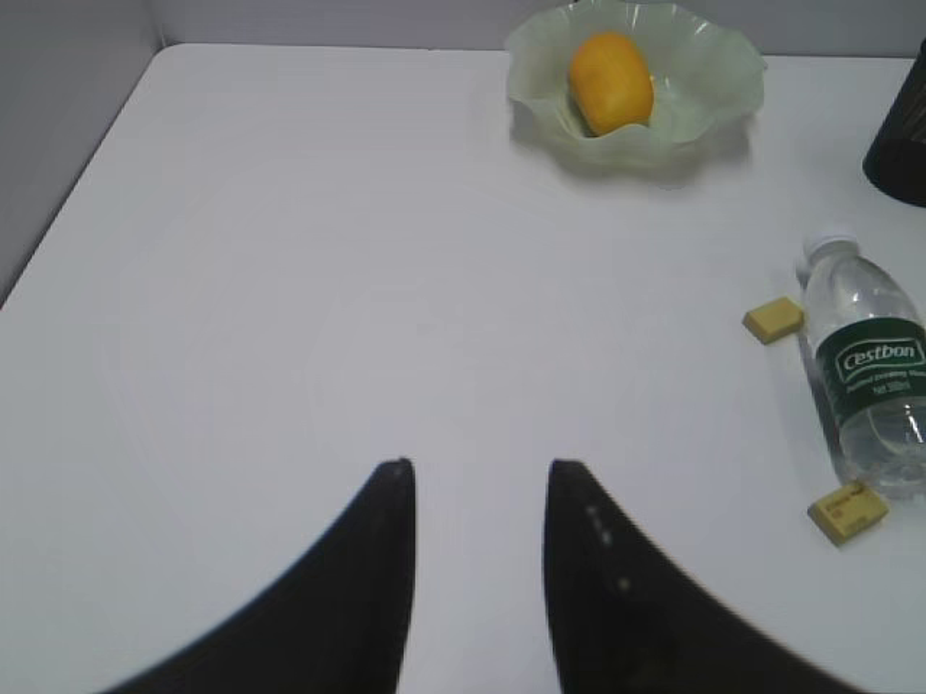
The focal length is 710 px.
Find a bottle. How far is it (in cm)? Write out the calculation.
Pixel: (865, 336)
Opposite edges: (834, 235), (916, 494)
Size in pixels = sqrt((916 - 834)^2 + (494 - 235)^2) = 272 px
True size ≈ 16.0 cm
Depth = focal length * true size / size in pixels = 710 * 16.0 / 272 = 41.8 cm
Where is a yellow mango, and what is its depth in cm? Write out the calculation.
Pixel: (609, 73)
Opposite edges: (572, 91), (648, 71)
Size in pixels = sqrt((648 - 572)^2 + (91 - 71)^2) = 79 px
True size ≈ 6.1 cm
Depth = focal length * true size / size in pixels = 710 * 6.1 / 79 = 54.8 cm
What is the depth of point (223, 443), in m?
0.398
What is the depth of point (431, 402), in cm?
41.7
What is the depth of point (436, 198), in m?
0.540
